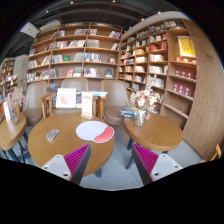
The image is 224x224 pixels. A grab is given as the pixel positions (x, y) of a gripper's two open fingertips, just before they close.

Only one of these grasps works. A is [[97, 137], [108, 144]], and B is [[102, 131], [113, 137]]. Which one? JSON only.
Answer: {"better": "B", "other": "finger_hits_object"}

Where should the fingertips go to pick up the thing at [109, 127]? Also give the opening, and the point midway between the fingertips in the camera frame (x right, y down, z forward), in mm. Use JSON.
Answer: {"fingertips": [[100, 133], [111, 139]], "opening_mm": 88, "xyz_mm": [-37, 153, 535]}

